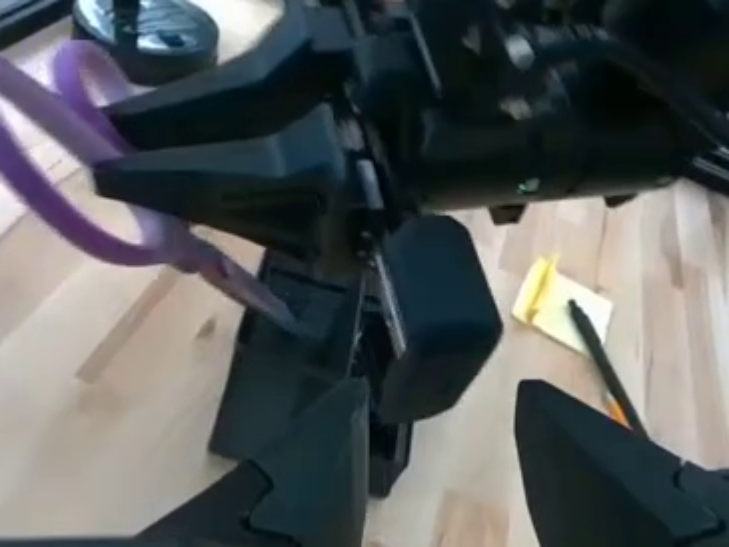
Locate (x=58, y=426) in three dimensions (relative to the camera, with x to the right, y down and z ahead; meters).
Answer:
(-0.153, 0.077, 0.326)

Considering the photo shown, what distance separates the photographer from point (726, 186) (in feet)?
2.260

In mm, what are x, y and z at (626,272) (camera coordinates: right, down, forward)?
(213, -1, 519)

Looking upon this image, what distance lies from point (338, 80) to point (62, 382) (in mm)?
241

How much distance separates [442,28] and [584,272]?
375mm

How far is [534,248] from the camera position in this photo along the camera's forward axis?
51.6cm

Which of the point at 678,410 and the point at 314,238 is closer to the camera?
the point at 314,238

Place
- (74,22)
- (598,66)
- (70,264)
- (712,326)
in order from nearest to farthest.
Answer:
(598,66)
(70,264)
(712,326)
(74,22)

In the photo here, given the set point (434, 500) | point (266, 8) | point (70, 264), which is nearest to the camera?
point (434, 500)

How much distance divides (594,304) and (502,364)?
108 millimetres

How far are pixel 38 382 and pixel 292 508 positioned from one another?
32.3 centimetres

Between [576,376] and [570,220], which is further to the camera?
[570,220]

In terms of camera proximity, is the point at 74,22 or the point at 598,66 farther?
the point at 74,22

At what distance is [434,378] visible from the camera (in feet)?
0.552

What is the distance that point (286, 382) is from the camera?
0.371 m

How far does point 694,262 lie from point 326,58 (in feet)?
1.543

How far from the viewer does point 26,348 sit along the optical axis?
35.2cm

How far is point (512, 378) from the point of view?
1.365 ft

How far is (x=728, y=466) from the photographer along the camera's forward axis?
0.404m

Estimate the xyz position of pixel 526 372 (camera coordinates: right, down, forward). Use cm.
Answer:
(10.7, 6.6, 42.3)

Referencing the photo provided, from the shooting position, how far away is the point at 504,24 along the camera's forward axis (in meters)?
0.169

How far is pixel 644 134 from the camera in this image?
194 millimetres

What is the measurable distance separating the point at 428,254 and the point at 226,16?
0.657 m
